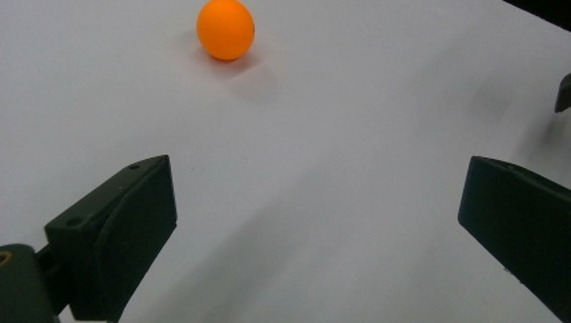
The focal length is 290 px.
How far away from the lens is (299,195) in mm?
165

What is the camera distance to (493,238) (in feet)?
0.267

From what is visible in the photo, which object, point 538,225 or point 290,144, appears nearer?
point 538,225

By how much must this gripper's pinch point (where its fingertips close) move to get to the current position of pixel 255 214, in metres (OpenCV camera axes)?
(-0.026, 0.022, 0.042)

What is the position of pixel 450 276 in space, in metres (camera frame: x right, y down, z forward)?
(0.088, 0.061, 0.152)

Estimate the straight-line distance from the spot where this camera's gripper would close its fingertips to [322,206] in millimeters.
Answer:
55

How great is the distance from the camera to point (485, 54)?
11.12 inches

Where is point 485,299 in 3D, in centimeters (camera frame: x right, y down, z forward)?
(10.3, 7.1, 14.8)

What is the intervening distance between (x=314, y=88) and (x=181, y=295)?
0.522ft

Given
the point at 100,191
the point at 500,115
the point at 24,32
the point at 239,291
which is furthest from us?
the point at 500,115

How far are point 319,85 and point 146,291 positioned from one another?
0.560ft

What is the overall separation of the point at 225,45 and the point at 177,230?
0.125m

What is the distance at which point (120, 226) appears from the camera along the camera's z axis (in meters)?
0.064

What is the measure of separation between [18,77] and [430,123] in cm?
27.6

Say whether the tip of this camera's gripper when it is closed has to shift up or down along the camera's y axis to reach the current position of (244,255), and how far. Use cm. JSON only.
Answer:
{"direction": "down", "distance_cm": 3.9}

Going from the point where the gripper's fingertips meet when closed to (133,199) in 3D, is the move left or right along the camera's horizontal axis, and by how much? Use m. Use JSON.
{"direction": "left", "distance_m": 0.047}

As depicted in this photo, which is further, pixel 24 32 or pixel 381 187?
pixel 24 32

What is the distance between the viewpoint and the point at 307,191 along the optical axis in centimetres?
16.7

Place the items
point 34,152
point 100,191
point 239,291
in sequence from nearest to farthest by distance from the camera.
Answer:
1. point 100,191
2. point 239,291
3. point 34,152

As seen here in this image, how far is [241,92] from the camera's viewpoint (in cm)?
20.2

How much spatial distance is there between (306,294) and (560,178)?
205mm

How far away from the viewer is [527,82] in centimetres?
26.7

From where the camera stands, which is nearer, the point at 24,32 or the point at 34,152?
the point at 34,152

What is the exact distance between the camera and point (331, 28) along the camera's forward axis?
10.37 inches

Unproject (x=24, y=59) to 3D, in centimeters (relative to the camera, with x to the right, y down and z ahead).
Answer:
(-16.7, -6.5, 18.7)

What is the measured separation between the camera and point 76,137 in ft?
0.531

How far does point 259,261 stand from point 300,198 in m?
0.042
